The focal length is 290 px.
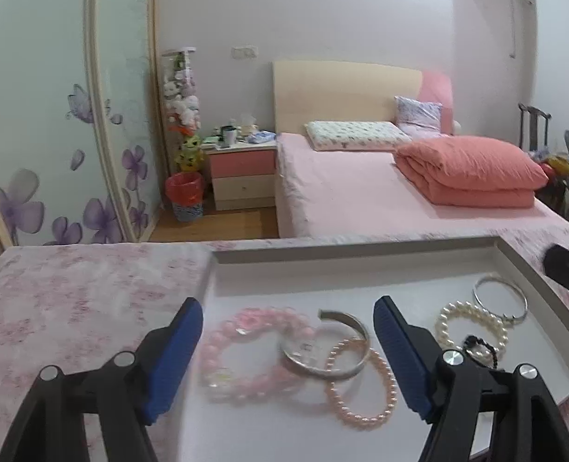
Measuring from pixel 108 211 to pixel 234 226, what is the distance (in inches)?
31.85

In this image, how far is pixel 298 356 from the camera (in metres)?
0.194

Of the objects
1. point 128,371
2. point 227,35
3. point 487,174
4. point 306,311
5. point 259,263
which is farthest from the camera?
point 227,35

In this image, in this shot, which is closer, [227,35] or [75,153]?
[75,153]

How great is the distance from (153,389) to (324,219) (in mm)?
955

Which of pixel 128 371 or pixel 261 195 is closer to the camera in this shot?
pixel 128 371

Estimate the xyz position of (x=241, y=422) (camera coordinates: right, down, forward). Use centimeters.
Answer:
(-2.8, 12.2, 15.0)

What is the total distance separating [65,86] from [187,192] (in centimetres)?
107.4

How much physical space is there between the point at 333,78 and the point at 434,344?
83.73 inches

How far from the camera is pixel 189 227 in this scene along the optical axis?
181.3 cm

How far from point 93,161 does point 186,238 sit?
770 mm

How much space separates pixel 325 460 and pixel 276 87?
6.827 ft

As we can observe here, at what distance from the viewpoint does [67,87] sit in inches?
32.93

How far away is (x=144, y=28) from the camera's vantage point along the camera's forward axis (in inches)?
56.53

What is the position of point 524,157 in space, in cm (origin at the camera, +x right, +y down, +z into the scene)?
(115.6, -35.4, 98.1)

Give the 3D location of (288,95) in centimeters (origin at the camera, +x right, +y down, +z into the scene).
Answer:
(2.7, -97.3, 188.5)

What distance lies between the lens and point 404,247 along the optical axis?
0.882 feet

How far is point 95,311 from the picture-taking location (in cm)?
22.9

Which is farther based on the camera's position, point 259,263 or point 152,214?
point 152,214

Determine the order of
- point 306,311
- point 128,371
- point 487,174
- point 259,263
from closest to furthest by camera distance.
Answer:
point 128,371 < point 306,311 < point 259,263 < point 487,174

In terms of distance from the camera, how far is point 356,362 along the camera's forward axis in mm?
188

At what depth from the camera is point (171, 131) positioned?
188.9 cm

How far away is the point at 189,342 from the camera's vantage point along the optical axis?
0.094 m
